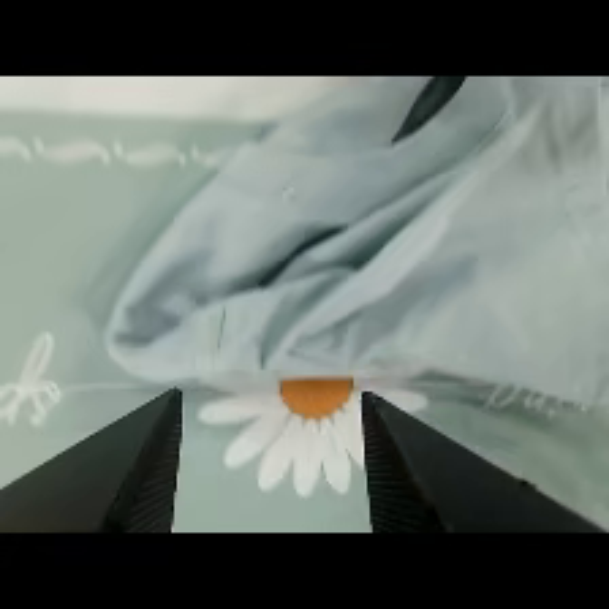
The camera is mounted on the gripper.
Any idea how far the spot at (333,134) is from the spot at (588,477), in centimeters? Use a full sentence. The spot at (333,134) and the spot at (588,477) are 24.5 cm apart.
camera to the spot at (292,300) distance pls
(in centimeters) Use a full sentence. The camera sees the spot at (292,300) at a depth of 33.6 cm.
Please determine how far apart the spot at (292,300) and the spot at (517,248) are. (in centimeters) Use a full sentence. The straight-line distance between the spot at (292,300) and the spot at (517,248) is 12.9 cm.
depth from camera for the spot at (588,477)
(in centimeters) Use a full sentence. The range from the camera to the spot at (588,477) is 38.0 cm.
Please report the distance between the lens and the spot at (517,248). (in centimeters) Use a full sentence. The photo places the spot at (517,248) at a depth of 35.8 cm.
Tell me how far into the scene the spot at (333,134) sits, measured from the camera. (in centimeters) Use a full sentence. Seen from the camera, the spot at (333,134) lies at a depth of 33.4 cm.
Quick one: depth of the spot at (115,112), in centimeters? Use a full sentence. Seen from the camera, the spot at (115,112) lies at a depth of 31.5 cm.
